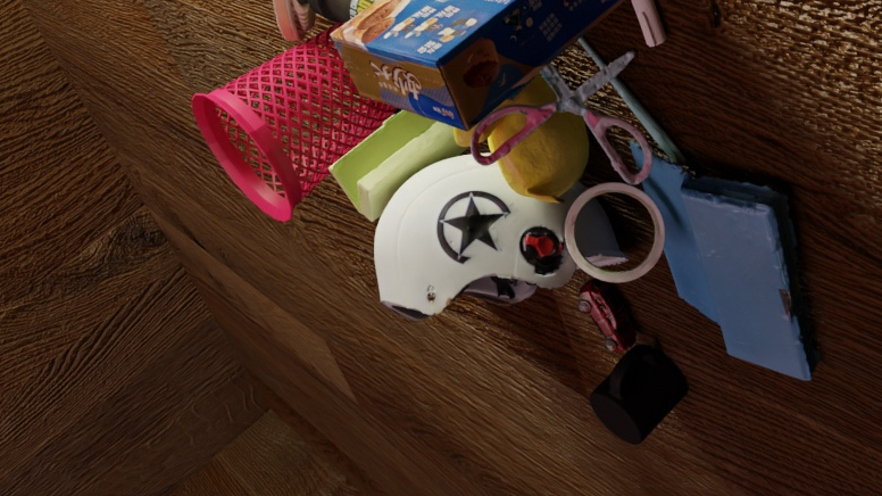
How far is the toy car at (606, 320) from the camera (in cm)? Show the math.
Endpoints: (586, 282), (632, 347)
Actual size ≈ 9.3 cm
Size in pixels = √((632 - 586)² + (347 - 282)²) = 80 px
Focal length ≈ 1040 px
Depth = focal length · actual size / size in pixels = 1040 · 9.3 / 80 = 120.9 cm
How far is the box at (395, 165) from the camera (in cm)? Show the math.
Endpoints: (353, 206), (454, 128)
Actual size ≈ 14.2 cm
Size in pixels = √((454 - 353)² + (206 - 128)²) = 128 px
Depth = focal length · actual size / size in pixels = 1040 · 14.2 / 128 = 115.4 cm
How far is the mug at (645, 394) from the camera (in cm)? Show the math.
Endpoints: (669, 357), (605, 427)
Actual size ≈ 11.0 cm
Size in pixels = √((669 - 605)² + (427 - 357)²) = 95 px
Depth = focal length · actual size / size in pixels = 1040 · 11.0 / 95 = 120.4 cm
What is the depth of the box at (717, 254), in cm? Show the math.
Endpoints: (656, 156), (810, 378)
Actual size ≈ 25.3 cm
Size in pixels = √((810 - 656)² + (378 - 156)²) = 270 px
Depth = focal length · actual size / size in pixels = 1040 · 25.3 / 270 = 97.5 cm
